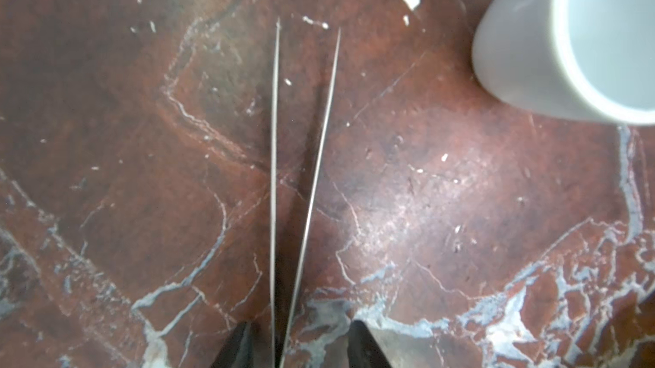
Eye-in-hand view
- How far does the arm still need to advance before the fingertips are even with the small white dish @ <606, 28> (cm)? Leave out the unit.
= 1.9
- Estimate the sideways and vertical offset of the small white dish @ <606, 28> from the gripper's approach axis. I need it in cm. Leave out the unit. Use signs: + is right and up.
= (7.9, 8.5)
